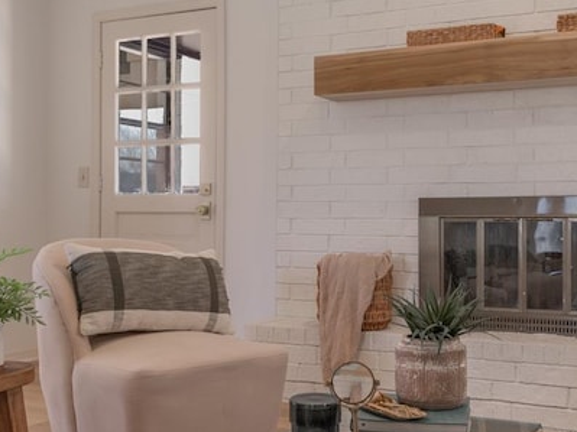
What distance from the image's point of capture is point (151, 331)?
2.68 meters

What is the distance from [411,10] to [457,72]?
53cm

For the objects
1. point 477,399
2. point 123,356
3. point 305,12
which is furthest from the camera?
point 305,12

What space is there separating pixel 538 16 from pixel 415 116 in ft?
2.27

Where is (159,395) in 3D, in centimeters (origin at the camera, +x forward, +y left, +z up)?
(227, 35, -48)

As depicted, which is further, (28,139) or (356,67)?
(28,139)

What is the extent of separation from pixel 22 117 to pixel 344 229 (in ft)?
6.85

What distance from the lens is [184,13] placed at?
15.1 feet

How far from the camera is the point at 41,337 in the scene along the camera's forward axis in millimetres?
2472

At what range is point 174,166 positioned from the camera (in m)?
4.64

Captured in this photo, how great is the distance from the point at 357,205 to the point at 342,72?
0.65m

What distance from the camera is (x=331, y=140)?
4116 millimetres

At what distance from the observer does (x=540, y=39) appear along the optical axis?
3.43 meters

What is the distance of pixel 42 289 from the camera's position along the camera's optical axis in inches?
94.0

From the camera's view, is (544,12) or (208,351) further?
(544,12)

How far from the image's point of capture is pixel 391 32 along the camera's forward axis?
399 centimetres

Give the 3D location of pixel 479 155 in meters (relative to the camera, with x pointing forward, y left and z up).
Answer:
(3.79, -0.86, 0.27)

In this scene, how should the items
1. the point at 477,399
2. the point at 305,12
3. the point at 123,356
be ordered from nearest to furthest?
the point at 123,356, the point at 477,399, the point at 305,12

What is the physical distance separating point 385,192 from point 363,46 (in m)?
0.72

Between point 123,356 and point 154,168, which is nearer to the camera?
point 123,356

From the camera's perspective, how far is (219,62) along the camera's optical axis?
4475mm

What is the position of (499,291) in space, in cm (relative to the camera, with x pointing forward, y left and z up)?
(372, -94, -33)

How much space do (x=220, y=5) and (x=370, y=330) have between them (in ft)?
6.40
